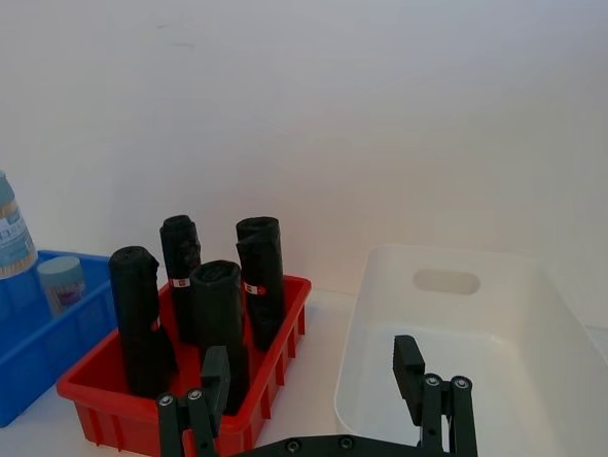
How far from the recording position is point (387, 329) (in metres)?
0.518

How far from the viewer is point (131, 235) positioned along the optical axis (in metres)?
0.694

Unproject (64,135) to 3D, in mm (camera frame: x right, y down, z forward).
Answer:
(-388, -151, 648)

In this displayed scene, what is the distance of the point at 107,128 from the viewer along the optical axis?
621mm

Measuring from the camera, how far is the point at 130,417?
327 millimetres

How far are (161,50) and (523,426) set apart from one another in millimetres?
614

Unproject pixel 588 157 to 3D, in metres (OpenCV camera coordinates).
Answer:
(0.323, -0.080, 0.456)

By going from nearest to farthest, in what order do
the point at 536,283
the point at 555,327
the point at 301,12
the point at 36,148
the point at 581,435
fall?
the point at 581,435 < the point at 555,327 < the point at 536,283 < the point at 301,12 < the point at 36,148

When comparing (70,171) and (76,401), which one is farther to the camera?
(70,171)

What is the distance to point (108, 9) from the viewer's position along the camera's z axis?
1.797ft

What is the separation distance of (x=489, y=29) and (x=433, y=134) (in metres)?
0.124

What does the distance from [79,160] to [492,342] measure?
66.8cm

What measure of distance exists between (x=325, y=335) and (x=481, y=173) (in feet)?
0.925

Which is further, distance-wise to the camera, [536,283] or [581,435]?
[536,283]

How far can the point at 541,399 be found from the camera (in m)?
0.394

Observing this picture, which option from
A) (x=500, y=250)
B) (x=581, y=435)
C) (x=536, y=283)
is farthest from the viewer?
(x=500, y=250)

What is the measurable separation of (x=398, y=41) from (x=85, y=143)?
0.498 m

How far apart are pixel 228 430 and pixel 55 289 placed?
341 mm

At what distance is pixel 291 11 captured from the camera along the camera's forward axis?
0.487 m

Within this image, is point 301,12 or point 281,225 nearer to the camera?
point 301,12

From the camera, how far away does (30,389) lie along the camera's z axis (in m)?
0.411

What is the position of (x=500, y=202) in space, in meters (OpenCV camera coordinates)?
(0.245, -0.033, 0.504)

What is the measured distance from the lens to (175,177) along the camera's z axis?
62.5 cm
